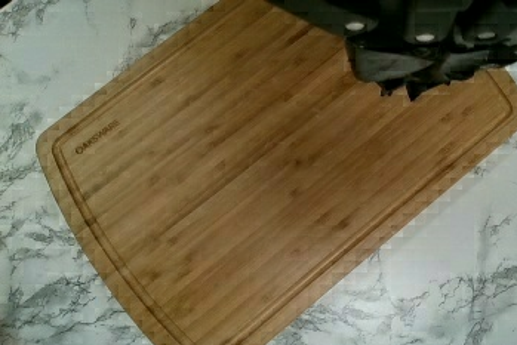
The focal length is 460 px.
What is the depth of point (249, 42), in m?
0.460
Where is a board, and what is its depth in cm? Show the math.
Location: (243, 193)
Edge pixels: (179, 31), (368, 253)
Size in pixels = √((368 - 179)² + (253 - 31)²) = 292 px
Actual size ≈ 29.0 cm
Depth = focal length × actual size / size in pixels = 460 × 29.0 / 292 = 45.7 cm
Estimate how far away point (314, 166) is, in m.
0.430
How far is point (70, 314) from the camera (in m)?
0.418
